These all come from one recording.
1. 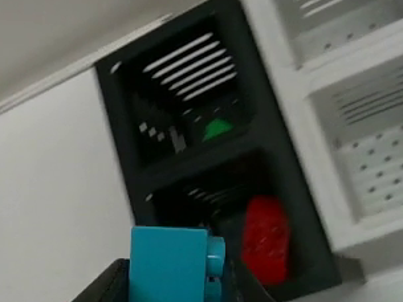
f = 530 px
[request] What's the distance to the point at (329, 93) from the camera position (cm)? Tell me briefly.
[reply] Close to 29.8 cm.
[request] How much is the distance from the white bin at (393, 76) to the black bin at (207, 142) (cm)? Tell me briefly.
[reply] Estimated: 11.2 cm.
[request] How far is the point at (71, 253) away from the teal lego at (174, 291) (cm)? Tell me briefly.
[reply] Estimated: 38.9 cm.
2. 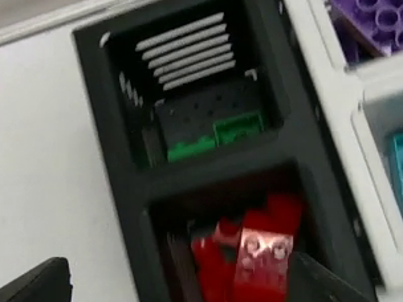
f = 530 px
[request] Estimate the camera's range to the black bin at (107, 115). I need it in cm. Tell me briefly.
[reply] It's roughly 26.8 cm from the lens.
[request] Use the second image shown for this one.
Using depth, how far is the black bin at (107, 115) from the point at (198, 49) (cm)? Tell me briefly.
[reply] Approximately 8.2 cm.
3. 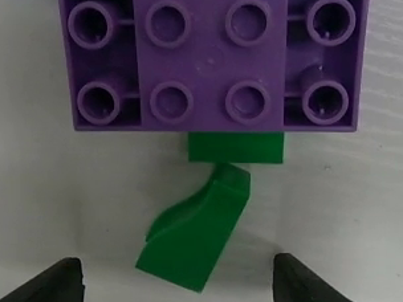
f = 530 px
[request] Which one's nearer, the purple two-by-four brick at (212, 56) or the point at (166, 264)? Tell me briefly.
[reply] The nearer one is the purple two-by-four brick at (212, 56).
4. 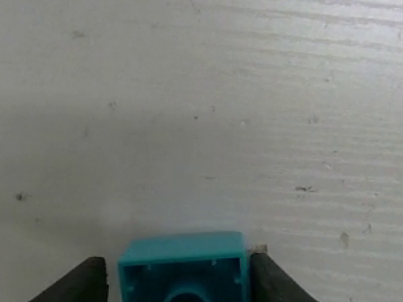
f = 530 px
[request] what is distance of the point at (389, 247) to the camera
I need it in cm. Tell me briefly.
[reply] Depth: 14.7 cm.
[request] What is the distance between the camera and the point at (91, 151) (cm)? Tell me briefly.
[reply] Approximately 14.7 cm.
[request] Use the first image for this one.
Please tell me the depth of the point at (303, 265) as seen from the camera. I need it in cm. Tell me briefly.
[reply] 27.3 cm.
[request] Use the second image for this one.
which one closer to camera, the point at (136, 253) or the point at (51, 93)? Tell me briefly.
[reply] That would be the point at (136, 253).
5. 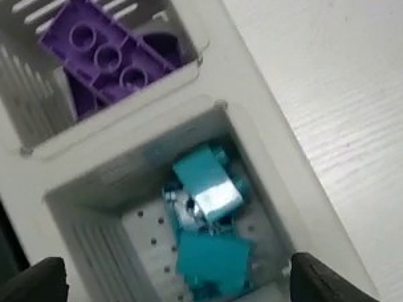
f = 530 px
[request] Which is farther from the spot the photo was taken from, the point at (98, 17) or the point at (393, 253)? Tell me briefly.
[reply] The point at (393, 253) is farther.
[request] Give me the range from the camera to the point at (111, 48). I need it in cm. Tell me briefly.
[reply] The depth is 24.2 cm.
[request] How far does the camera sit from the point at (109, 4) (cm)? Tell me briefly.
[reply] Estimated at 27.3 cm.
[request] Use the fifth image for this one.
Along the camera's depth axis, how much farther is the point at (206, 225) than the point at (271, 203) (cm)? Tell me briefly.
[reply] Roughly 7.4 cm.
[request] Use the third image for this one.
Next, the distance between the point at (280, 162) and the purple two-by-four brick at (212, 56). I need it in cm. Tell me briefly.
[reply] About 3.4 cm, straight-line.
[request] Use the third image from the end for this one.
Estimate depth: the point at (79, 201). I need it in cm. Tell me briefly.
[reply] The camera is 14.8 cm from the point at (79, 201).
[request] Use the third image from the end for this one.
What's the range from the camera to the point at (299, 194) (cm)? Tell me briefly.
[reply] I'd estimate 14.1 cm.
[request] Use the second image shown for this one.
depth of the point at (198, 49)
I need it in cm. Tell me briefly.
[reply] Its depth is about 32.0 cm.
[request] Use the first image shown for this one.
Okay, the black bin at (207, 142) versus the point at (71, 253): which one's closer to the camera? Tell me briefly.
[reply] The closer one is the black bin at (207, 142).
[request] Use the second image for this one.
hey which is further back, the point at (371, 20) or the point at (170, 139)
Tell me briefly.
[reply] The point at (170, 139), it's more distant.
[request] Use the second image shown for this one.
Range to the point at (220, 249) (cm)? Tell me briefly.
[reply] Its depth is about 33.3 cm.
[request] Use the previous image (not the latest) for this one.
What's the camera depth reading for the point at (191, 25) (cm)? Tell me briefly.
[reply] The camera is 14.3 cm from the point at (191, 25).
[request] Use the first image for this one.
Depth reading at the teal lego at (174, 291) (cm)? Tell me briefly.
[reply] Somewhere near 12.4 cm.
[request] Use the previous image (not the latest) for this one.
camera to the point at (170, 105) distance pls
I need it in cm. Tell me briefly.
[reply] About 14.5 cm.
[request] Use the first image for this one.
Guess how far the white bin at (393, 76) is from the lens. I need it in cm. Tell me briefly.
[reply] Around 30.1 cm.
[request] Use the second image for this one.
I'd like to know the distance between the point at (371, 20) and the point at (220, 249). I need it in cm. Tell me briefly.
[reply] Somewhere around 16.4 cm.
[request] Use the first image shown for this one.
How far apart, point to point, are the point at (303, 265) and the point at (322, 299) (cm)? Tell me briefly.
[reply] Straight line: 13.2 cm.
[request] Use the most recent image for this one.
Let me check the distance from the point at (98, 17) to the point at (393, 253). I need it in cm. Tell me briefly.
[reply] ~20.5 cm
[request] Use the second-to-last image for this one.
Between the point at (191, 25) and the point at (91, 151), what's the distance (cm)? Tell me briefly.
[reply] That's roughly 4.4 cm.
